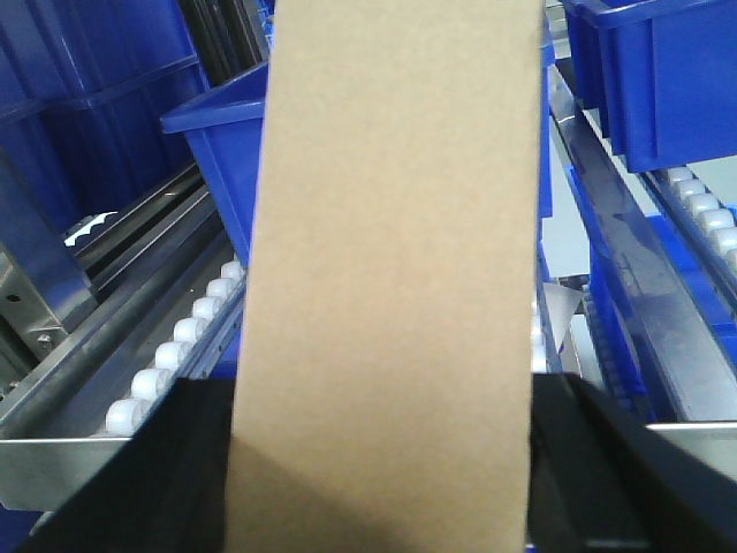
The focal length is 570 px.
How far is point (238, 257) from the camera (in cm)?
63.7
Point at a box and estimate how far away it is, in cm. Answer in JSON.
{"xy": [392, 255], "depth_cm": 8.8}
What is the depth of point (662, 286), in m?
0.39
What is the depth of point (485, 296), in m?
0.09
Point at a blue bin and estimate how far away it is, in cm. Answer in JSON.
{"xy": [220, 138], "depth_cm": 55.3}
